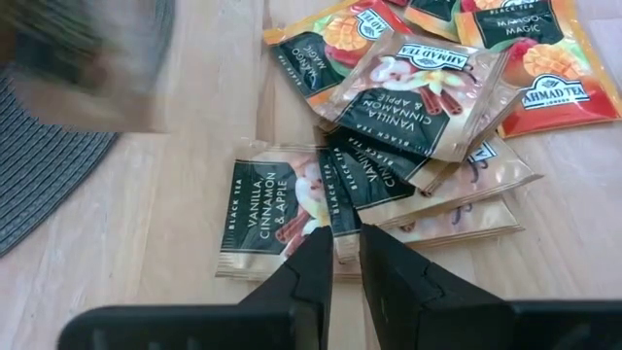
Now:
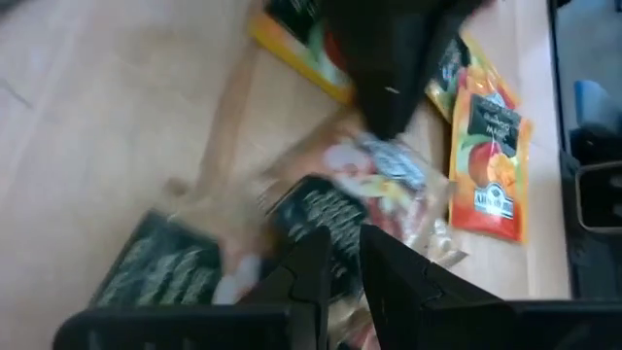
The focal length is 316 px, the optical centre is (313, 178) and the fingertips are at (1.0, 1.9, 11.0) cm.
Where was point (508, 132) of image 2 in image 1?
[539, 22]
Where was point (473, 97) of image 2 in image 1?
[476, 14]
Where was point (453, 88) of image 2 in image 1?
[453, 16]
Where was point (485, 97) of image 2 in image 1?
[493, 8]
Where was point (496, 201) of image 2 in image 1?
[554, 92]
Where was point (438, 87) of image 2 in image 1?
[437, 20]
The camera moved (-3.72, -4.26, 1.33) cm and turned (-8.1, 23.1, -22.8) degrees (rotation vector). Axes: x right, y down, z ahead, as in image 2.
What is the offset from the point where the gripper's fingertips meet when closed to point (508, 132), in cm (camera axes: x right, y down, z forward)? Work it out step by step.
In image 1: (539, 22)
Lens distortion: small
With the camera's turn undone = (539, 22) rotated by (8.1, -23.1, 22.8) degrees = (434, 67)
Parallax in x = 434 - 508 = -74 px
Pixels from centre = 434 - 313 = 121 px
Depth = (focal length * move right - pixels from centre * move ahead) / parallax = (316 * (-3.72) - 121 * 1.33) / (-74) = (-1175.52 - 160.93) / (-74) = -1336.45 / (-74) = 18.1 cm
Right of the camera = (x - centre x) * depth / focal length = (508 - 313) * 18.1 / 316 = 11.2 cm
Down from the camera = (y - centre y) * depth / focal length = (132 - 178) * 18.1 / 316 = -2.6 cm
Offset = (right, down, depth) - fingertips = (11.2, -2.6, 18.1) - (1.0, 1.9, 11.0) = (10.2, -4.5, 7.1) cm
Between the fingers? no
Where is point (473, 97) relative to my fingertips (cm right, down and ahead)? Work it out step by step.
In image 1: (476, 14)
Lens distortion: small
With the camera's turn undone = (476, 14) rotated by (8.1, -23.1, 22.8) degrees = (397, 32)
Parallax in x = 397 - 473 = -76 px
Pixels from centre = 397 - 313 = 84 px
Depth = (focal length * move right - pixels from centre * move ahead) / parallax = (316 * (-3.72) - 84 * 1.33) / (-76) = (-1175.52 - 111.72) / (-76) = -1287.24 / (-76) = 16.9 cm
Right of the camera = (x - centre x) * depth / focal length = (473 - 313) * 16.9 / 316 = 8.6 cm
Down from the camera = (y - centre y) * depth / focal length = (97 - 178) * 16.9 / 316 = -4.3 cm
Offset = (right, down, depth) - fingertips = (8.6, -4.3, 16.9) - (1.0, 1.9, 11.0) = (7.6, -6.2, 5.9) cm
Between the fingers? no
